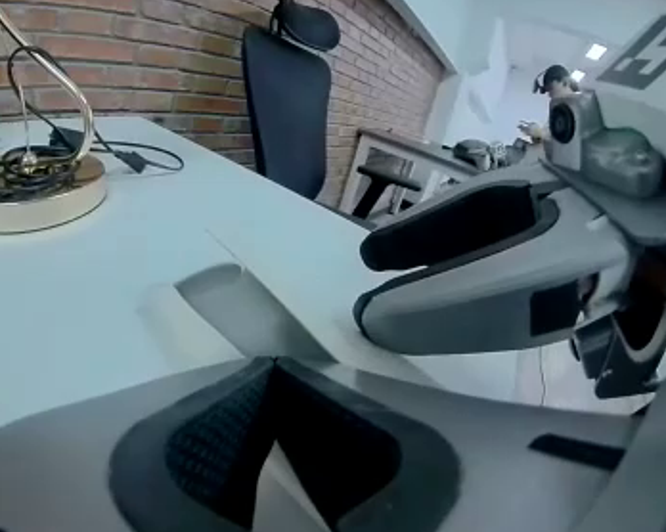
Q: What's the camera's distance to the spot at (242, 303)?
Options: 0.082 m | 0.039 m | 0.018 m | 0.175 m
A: 0.175 m
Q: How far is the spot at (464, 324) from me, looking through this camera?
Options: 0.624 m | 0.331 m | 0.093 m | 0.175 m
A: 0.093 m
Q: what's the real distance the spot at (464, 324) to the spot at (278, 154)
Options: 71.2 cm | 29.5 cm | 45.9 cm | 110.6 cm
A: 71.2 cm
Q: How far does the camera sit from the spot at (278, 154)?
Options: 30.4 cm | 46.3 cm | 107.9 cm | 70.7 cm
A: 70.7 cm
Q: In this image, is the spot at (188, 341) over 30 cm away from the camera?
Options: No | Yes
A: No
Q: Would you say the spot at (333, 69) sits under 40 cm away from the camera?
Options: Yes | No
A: No
